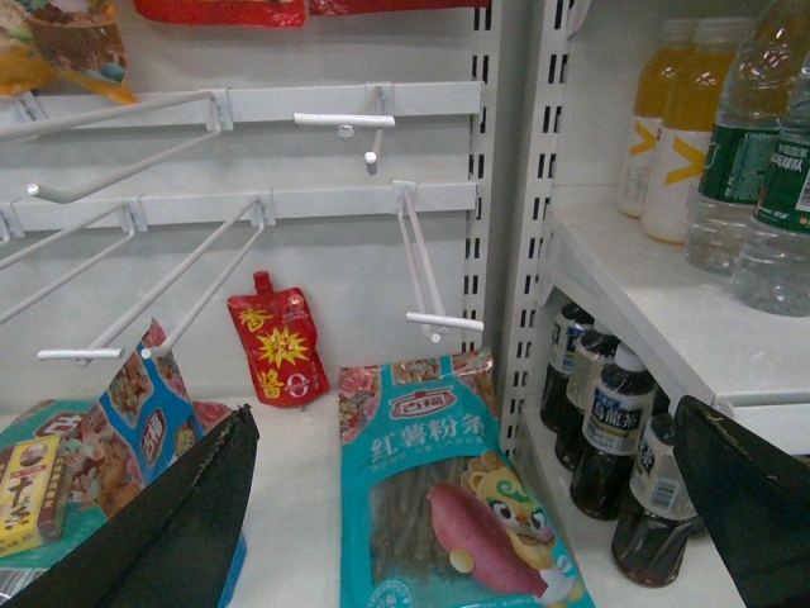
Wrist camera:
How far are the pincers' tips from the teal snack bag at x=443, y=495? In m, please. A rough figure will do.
Approx. 0.39 meters
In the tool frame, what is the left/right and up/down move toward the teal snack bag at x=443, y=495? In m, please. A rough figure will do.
Right: 0.02 meters / down: 0.30 meters
